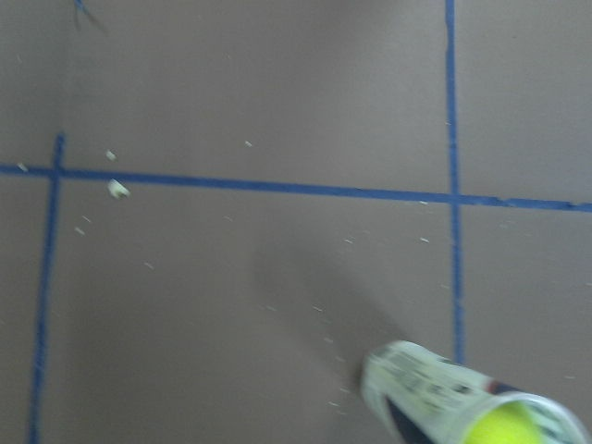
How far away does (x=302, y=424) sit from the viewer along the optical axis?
407 mm

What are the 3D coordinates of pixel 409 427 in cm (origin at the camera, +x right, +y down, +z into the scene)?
(7.2, 13.0, 27.4)

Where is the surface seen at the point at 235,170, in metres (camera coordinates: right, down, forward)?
(-0.061, -0.054, 0.432)

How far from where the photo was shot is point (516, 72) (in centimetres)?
46.7

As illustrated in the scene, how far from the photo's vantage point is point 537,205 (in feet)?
1.477

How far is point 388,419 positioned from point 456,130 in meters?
0.296

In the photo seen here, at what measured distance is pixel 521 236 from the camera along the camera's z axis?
17.52 inches

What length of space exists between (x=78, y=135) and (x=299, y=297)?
10.66 inches

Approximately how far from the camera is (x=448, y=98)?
45.8 centimetres

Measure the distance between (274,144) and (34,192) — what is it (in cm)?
23.7

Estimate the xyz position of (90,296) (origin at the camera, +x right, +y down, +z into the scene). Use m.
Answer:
(-0.196, 0.068, 0.408)

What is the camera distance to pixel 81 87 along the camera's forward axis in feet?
1.414

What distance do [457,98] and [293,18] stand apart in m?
0.193

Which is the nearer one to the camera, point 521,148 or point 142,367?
point 142,367

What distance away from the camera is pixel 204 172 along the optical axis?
0.430 m

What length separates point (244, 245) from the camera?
42.4cm

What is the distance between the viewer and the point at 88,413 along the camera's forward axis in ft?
1.295

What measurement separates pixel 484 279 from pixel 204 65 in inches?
14.17

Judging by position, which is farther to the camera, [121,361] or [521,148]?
[521,148]

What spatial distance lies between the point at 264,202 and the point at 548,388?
340 mm

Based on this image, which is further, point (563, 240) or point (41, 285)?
point (563, 240)
